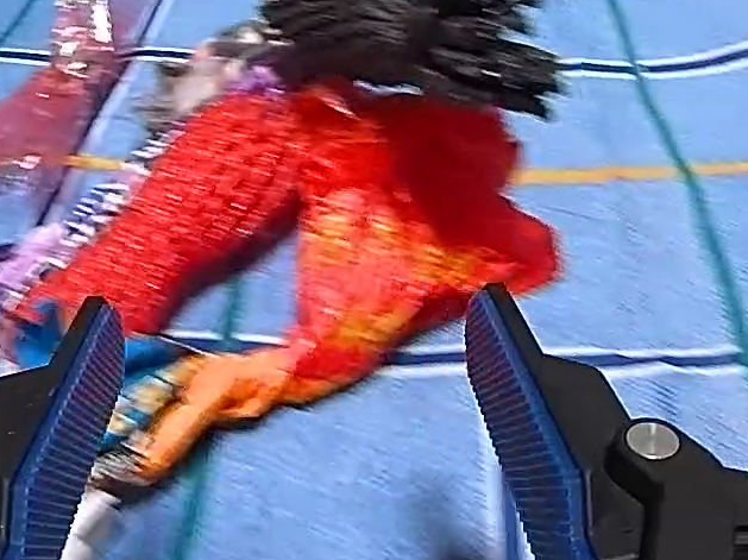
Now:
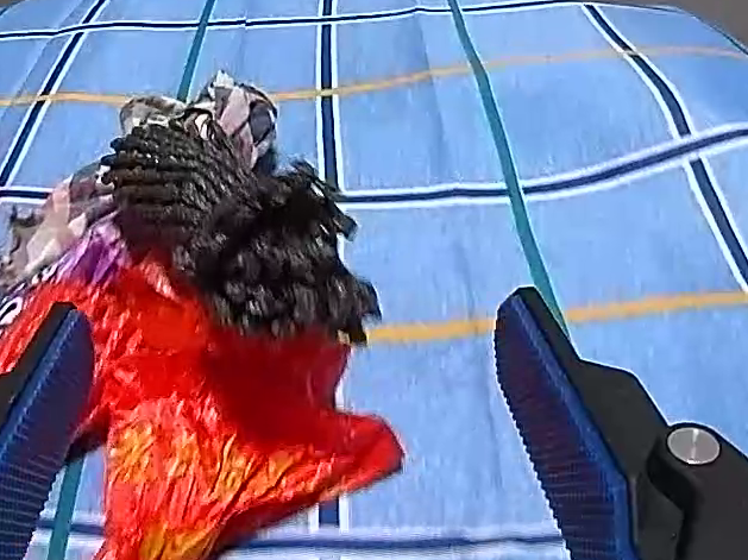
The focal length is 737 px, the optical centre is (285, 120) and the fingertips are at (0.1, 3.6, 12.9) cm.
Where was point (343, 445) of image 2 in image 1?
[520, 252]
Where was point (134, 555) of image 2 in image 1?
[329, 335]
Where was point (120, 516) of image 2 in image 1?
[316, 293]
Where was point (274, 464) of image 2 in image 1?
[461, 260]
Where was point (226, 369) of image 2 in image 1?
[411, 174]
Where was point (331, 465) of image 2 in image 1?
[510, 267]
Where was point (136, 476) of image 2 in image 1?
[332, 256]
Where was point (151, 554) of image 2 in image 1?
[345, 335]
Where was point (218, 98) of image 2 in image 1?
out of view
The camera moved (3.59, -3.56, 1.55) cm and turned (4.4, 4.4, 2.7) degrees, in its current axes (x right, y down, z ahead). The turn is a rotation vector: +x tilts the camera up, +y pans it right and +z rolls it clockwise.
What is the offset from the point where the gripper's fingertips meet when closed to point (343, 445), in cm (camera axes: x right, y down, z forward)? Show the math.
Match in image 1: (520, 252)
Lens distortion: too large to triangulate
Estimated depth ≈ 18.6 cm
Right of the camera ≈ 1.6 cm
Down from the camera ≈ 8.8 cm
Offset = (right, down, depth) - fingertips = (1.6, 8.8, 18.6) - (0.1, 3.6, 12.9) = (1.5, 5.2, 5.7) cm
Between the fingers? no
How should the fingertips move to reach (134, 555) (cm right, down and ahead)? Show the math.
Match in image 1: (329, 335)
Lens distortion: too large to triangulate
Estimated depth ≈ 16.2 cm
Right of the camera ≈ -3.9 cm
Down from the camera ≈ 11.2 cm
Offset = (right, down, depth) - fingertips = (-3.9, 11.2, 16.2) - (0.1, 3.6, 12.9) = (-4.0, 7.6, 3.3) cm
Between the fingers? no
